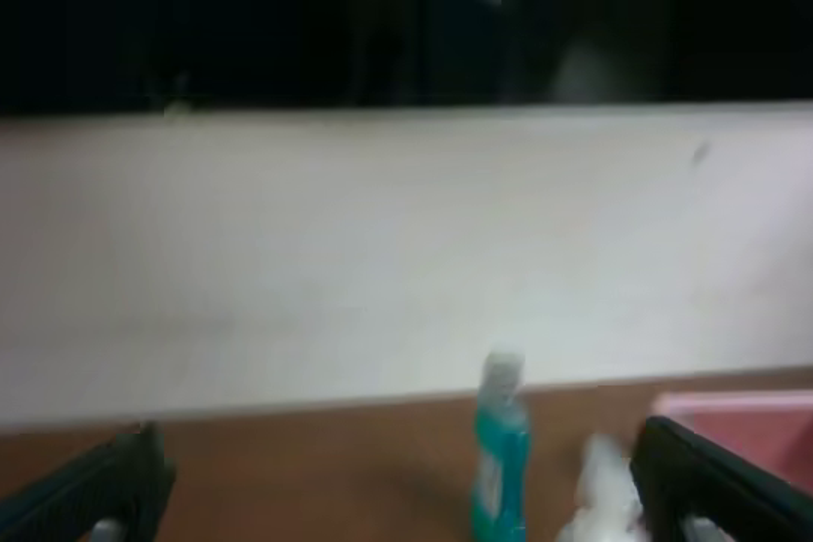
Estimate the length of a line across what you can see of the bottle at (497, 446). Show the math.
Real size ≈ 4.3 cm
Edge pixels: (479, 446), (529, 448)
Size in the image = √((529 − 479)² + (448 − 446)²) = 50 px
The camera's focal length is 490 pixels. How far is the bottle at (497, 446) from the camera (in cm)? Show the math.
Distance = focal length × real size ÷ size in the image = 490 × 4.3 ÷ 50 = 42.1 cm
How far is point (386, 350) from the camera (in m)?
0.685
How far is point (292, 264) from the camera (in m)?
0.640
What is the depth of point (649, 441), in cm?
9.0
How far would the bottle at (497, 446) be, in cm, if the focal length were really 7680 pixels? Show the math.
Distance = focal length × real size ÷ size in the image = 7680 × 4.3 ÷ 50 = 660.5 cm
